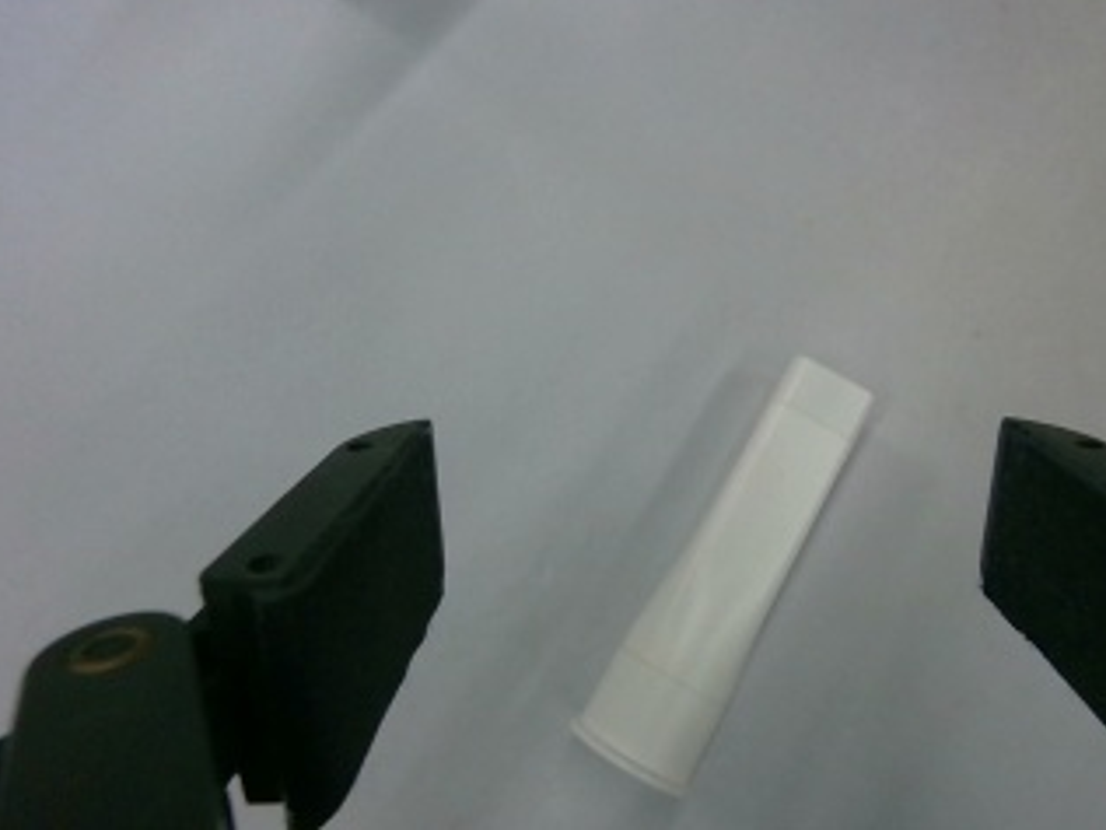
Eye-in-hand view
To pick up the white tube near (645,723), how wide is it across? (Unit: cm)
Answer:
1.9
Work out how long the white tube near (645,723) is. (Unit: cm)
Answer:
8.6
